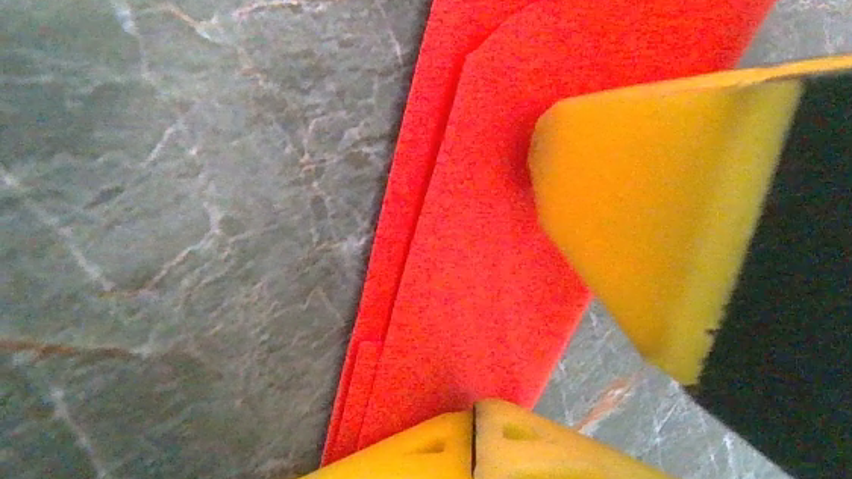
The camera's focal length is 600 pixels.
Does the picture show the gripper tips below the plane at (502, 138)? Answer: yes
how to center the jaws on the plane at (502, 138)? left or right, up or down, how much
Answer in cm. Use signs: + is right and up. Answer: 0.2, 4.3
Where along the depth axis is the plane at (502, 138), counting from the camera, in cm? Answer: 8.9
